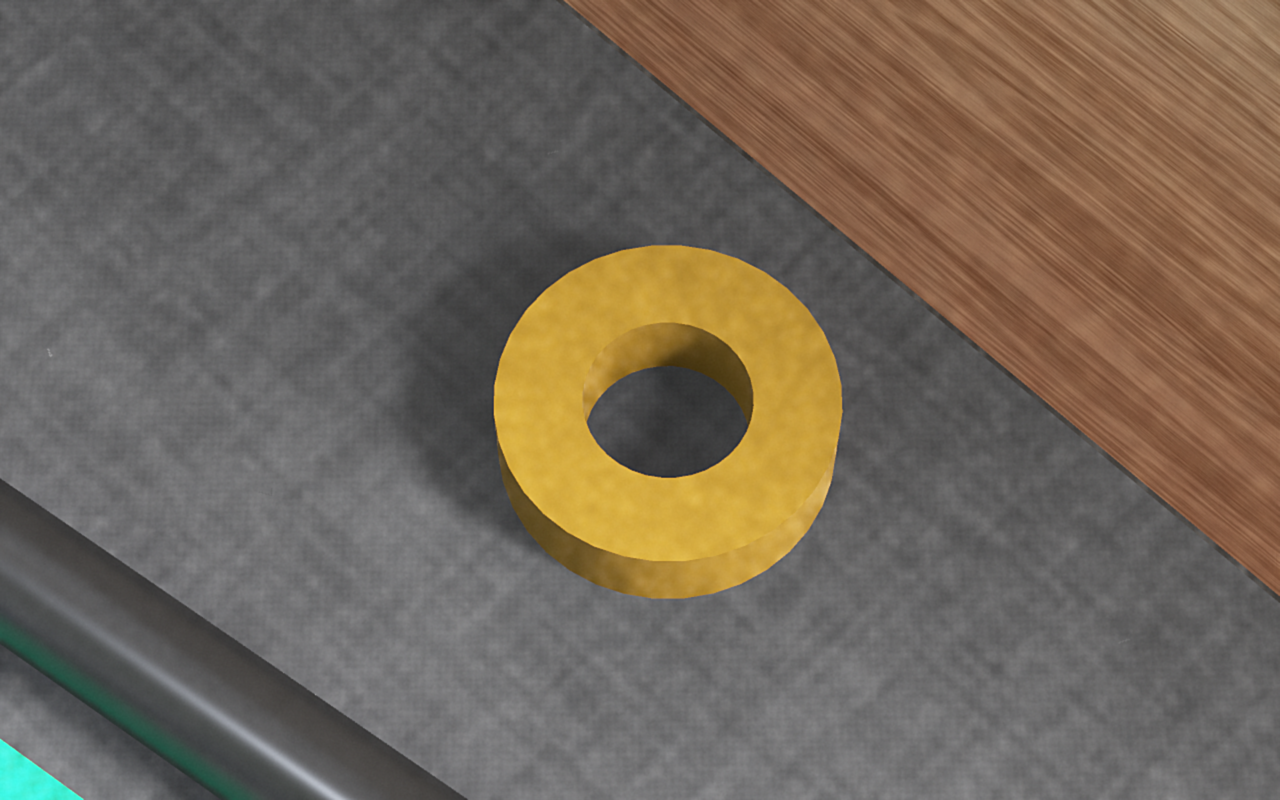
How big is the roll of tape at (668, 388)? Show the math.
Real size ≈ 6.8 cm
Edge pixels: (668, 246), (668, 598)
Size in pixels = 598 - 246 = 352 px
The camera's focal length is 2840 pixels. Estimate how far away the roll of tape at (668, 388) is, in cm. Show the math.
Distance = focal length * real size / size in pixels = 2840 * 6.8 / 352 = 54.9 cm
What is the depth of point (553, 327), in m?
0.53
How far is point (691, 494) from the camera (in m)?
0.52
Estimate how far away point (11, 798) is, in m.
0.52
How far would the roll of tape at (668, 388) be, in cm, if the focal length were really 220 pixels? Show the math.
Distance = focal length * real size / size in pixels = 220 * 6.8 / 352 = 4.2 cm
